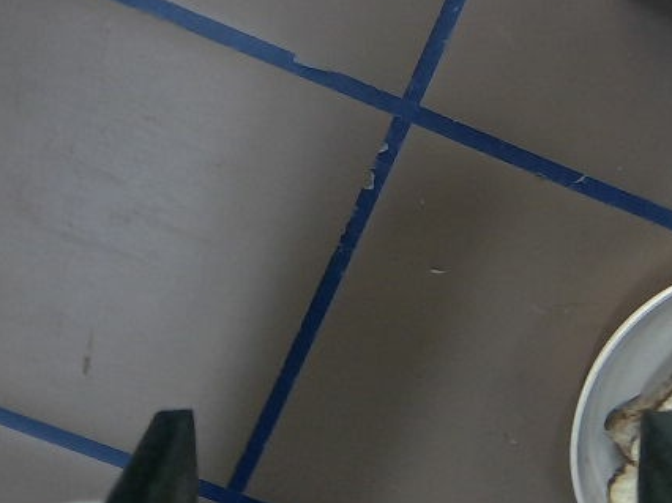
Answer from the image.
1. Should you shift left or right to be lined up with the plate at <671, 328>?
right
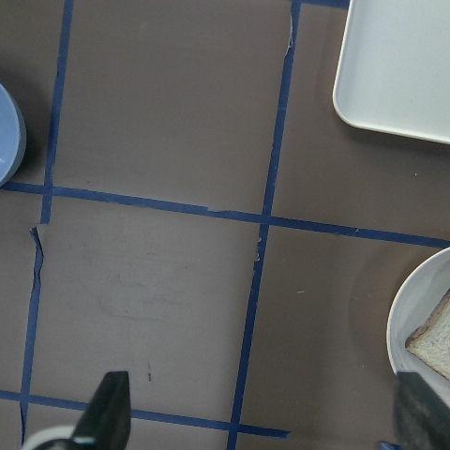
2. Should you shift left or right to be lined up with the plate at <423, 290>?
right
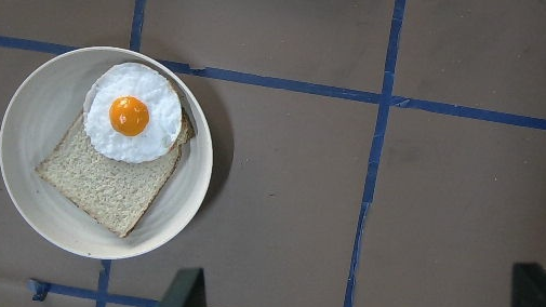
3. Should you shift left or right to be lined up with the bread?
left
